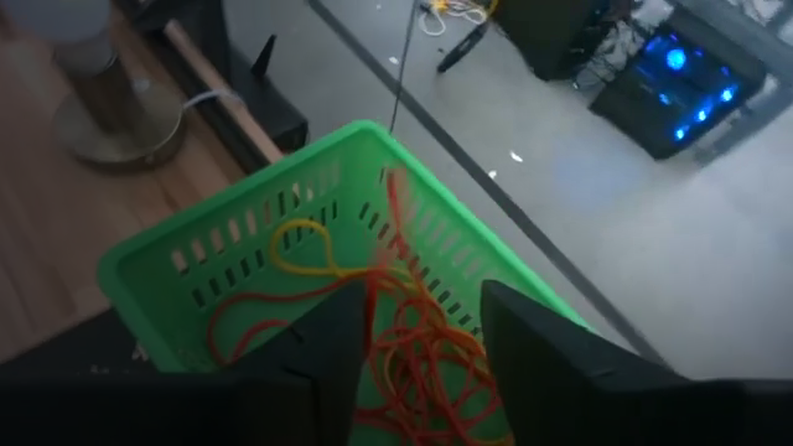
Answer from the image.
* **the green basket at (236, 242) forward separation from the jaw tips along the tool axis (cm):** 4.7
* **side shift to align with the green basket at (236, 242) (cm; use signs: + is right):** -7.1
